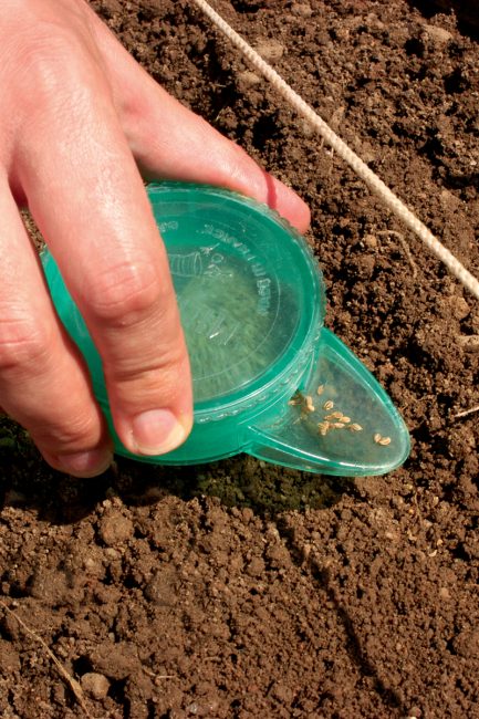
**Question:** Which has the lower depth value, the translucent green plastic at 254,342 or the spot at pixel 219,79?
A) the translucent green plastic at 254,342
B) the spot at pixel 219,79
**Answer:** A) the translucent green plastic at 254,342

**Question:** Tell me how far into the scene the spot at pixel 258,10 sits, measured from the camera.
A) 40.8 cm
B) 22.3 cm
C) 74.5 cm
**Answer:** A) 40.8 cm

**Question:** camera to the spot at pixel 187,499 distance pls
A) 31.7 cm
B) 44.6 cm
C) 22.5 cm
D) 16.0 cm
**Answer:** A) 31.7 cm

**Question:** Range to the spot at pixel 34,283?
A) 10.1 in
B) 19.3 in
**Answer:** A) 10.1 in

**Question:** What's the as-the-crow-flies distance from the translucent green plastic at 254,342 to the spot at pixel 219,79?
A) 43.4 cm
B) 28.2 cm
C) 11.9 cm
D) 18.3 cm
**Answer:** C) 11.9 cm

